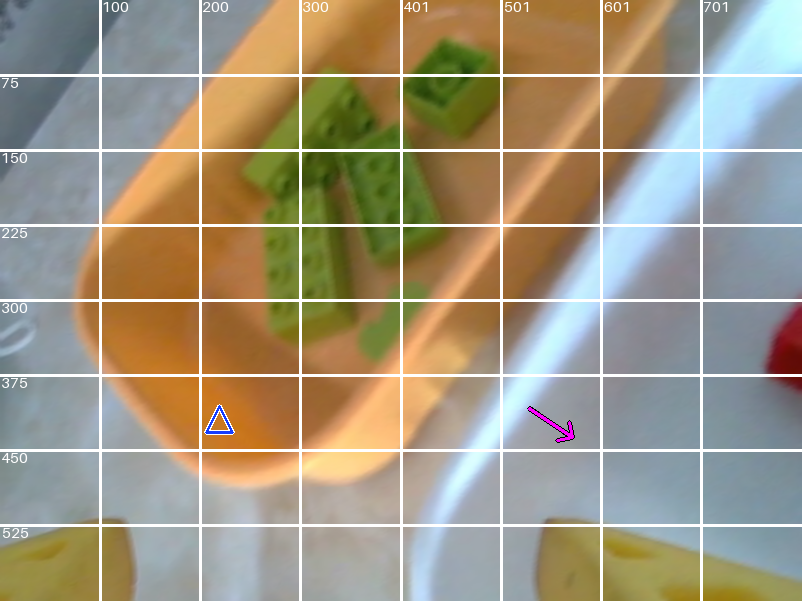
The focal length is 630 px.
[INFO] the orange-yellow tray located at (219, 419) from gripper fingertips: 6.3 inches
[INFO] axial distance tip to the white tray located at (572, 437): 3.5 inches
